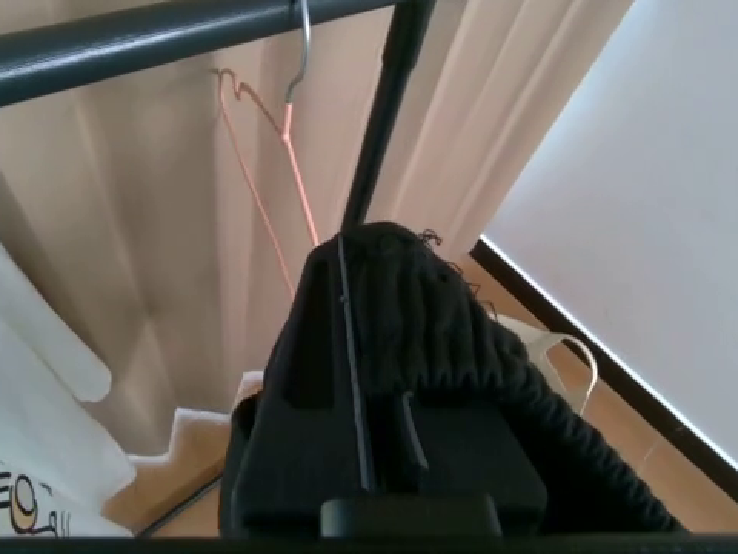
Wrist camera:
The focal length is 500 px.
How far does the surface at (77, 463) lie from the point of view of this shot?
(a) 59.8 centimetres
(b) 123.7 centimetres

a

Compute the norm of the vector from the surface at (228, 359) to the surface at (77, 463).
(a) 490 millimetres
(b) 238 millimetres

a

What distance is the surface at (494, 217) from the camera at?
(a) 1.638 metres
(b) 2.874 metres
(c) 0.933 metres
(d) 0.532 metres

a

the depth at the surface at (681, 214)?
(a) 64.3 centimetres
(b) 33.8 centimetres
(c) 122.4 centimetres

c

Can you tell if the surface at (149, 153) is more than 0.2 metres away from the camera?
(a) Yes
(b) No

a

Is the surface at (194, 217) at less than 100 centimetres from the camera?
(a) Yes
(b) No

a

